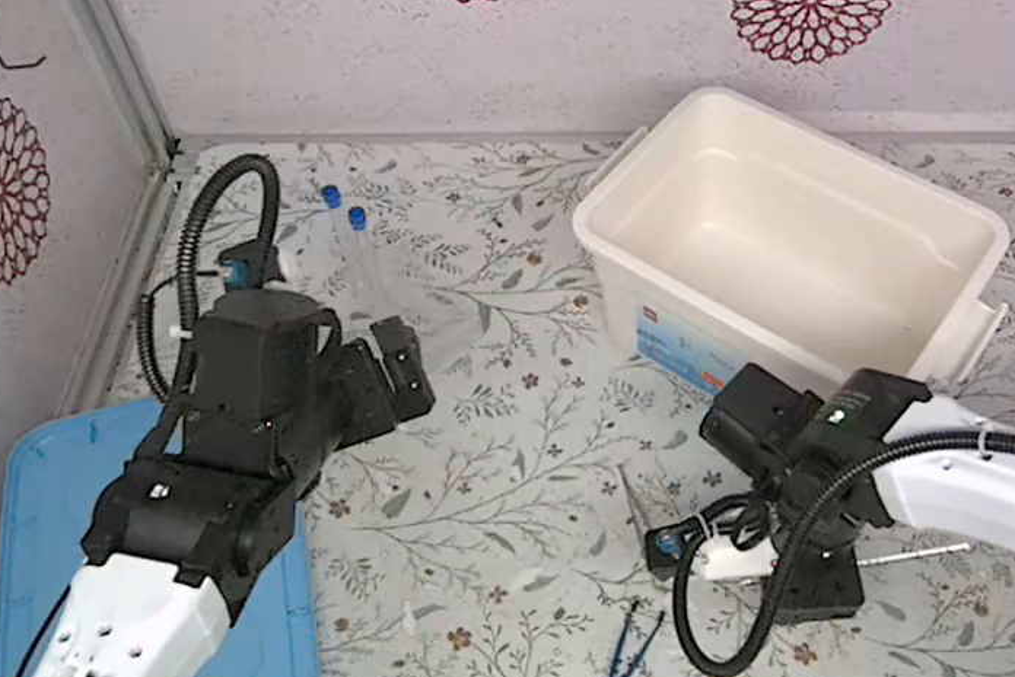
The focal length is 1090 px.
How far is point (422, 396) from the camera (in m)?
0.723
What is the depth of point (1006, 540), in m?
0.565
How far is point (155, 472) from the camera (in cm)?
54.9
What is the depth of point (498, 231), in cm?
115.7
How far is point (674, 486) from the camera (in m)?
0.968
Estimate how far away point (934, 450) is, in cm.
58.3
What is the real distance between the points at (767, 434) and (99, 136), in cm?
85.2
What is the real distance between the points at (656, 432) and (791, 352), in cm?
20.2
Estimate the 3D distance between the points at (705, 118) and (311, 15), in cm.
44.0
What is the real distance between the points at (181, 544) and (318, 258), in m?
0.637
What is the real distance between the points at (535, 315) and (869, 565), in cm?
39.6
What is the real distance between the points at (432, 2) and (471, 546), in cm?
55.9
